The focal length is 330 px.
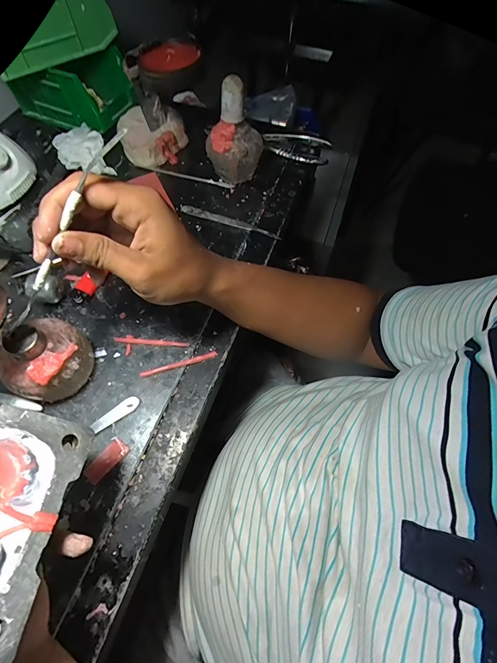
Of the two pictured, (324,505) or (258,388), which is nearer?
(324,505)

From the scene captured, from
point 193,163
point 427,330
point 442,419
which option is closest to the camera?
point 442,419

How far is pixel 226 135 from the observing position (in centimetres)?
41.3

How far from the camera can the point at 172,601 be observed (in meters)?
0.376

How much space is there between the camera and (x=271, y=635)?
0.274 meters

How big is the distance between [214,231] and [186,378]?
0.647ft

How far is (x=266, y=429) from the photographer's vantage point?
364 millimetres

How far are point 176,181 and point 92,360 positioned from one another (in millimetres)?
273

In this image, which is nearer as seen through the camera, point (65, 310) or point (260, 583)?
point (260, 583)

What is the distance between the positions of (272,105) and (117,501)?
0.673m

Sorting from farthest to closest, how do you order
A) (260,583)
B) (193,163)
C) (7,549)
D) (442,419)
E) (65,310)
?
(193,163) → (65,310) → (260,583) → (442,419) → (7,549)

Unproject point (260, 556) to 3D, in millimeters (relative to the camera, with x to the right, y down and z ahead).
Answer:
(10, 194, 288)

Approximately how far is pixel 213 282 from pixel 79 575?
0.854 feet

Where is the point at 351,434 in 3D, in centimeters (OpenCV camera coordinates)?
(9.5, 9.4, 30.6)

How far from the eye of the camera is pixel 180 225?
25.8cm

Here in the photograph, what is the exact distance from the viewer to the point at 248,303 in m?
0.324

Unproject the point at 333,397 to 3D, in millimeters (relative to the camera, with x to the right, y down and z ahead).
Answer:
(100, 78, 393)

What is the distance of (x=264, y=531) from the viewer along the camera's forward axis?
0.293 meters

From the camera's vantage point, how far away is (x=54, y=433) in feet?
0.764

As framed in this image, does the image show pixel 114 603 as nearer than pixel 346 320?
Yes

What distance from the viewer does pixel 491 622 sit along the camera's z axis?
16.4 centimetres

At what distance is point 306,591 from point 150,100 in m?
0.566

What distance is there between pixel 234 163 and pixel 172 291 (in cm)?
25.1
